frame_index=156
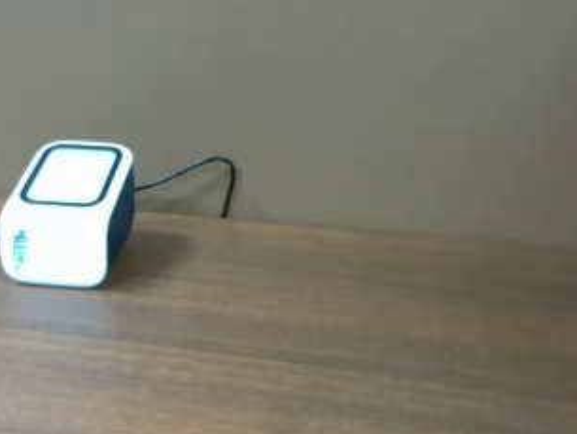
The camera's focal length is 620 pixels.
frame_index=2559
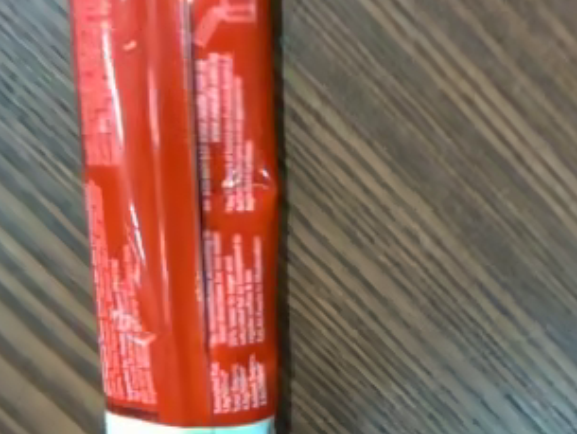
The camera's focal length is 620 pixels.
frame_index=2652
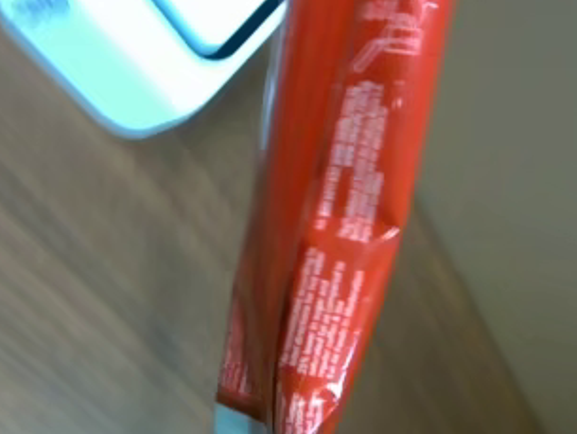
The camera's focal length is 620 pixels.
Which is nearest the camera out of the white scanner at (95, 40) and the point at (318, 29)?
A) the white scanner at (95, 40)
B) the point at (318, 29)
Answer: B)
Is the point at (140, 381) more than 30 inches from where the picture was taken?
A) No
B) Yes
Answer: A)
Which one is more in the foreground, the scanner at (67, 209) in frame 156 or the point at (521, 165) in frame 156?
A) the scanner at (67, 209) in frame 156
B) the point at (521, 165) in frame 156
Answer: A)
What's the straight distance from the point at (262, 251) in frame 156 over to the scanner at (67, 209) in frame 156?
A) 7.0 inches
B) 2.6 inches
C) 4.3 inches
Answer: A)
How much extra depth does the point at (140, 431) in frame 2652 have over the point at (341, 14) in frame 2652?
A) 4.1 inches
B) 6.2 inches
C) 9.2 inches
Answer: C)
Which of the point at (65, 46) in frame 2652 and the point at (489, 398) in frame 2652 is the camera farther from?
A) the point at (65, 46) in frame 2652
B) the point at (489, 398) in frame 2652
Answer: B)
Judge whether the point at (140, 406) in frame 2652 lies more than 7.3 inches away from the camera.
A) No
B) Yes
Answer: B)
